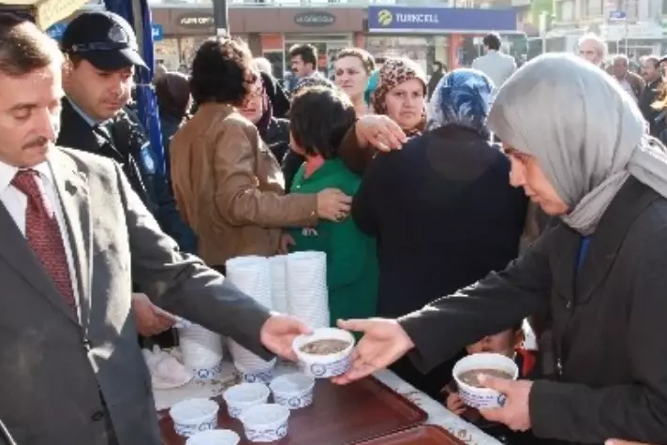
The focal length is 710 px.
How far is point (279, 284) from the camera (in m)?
2.400
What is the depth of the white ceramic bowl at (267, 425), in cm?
181.9
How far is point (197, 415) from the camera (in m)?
1.903
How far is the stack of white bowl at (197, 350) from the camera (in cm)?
228.3
